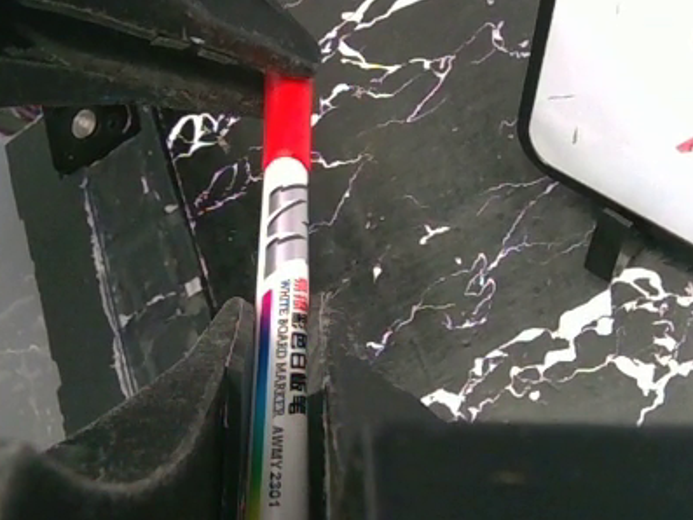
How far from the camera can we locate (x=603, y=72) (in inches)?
10.98

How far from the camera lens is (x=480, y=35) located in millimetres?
385

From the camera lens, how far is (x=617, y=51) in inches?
10.62

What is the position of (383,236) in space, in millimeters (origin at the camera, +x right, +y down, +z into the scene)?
(18, -12, 389)

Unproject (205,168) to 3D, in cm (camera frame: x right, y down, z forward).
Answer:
(-8.5, -5.5, 44.8)

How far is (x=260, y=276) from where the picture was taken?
0.483ft

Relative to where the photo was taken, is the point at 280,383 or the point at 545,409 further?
the point at 545,409

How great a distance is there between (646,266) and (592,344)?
0.135 ft

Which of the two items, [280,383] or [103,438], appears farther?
[280,383]

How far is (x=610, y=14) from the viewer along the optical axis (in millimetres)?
263

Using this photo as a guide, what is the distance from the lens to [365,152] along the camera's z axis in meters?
0.40

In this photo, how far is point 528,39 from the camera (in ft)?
1.23

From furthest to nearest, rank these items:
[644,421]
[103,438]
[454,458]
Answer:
[644,421]
[103,438]
[454,458]

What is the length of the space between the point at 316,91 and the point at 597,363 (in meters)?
0.21

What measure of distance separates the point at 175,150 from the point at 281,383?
1.181 feet

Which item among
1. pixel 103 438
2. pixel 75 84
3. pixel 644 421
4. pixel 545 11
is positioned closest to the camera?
pixel 103 438

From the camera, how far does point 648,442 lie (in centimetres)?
3.5

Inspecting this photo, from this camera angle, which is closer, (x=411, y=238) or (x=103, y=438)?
(x=103, y=438)

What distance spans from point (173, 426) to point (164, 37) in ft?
0.31

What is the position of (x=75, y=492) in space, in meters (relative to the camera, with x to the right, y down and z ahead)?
(-0.016, 0.013, 0.043)

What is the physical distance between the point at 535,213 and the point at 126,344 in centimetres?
24.9

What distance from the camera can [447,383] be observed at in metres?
0.36
